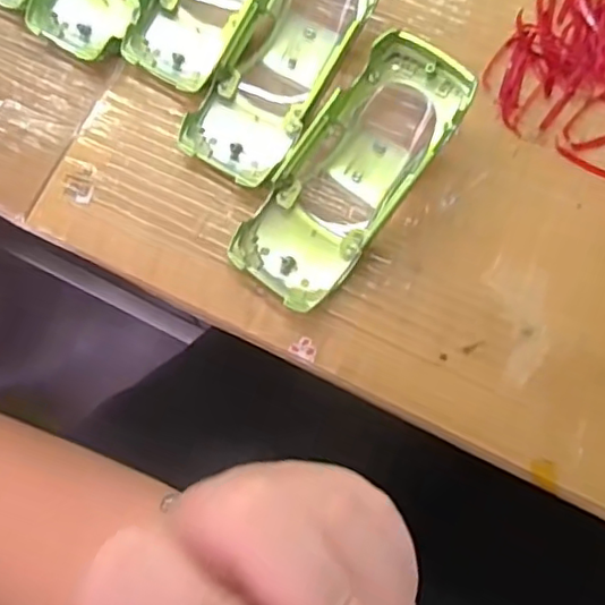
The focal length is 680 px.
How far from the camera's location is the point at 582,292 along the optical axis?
1.073 feet

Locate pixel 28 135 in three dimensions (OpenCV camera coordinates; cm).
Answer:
(-14.0, -8.6, 32.8)

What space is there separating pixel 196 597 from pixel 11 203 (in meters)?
0.243

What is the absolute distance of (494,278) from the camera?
326mm

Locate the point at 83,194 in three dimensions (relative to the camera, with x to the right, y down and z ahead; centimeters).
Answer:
(-10.9, -5.5, 32.6)

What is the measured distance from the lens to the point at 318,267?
320 mm

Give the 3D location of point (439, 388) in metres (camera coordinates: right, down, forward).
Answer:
(0.061, 0.036, 0.321)

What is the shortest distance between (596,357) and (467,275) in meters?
0.067

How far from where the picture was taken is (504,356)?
32.1 cm

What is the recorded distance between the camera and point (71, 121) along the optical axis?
0.332m

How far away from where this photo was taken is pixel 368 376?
0.321 metres

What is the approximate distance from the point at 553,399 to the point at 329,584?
0.198m

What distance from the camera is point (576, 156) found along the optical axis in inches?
13.20

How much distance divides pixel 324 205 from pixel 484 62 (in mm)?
113

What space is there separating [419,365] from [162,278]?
0.128 metres

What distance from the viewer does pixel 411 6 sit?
13.58 inches

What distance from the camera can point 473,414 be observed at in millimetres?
320

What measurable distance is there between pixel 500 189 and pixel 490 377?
0.296 feet
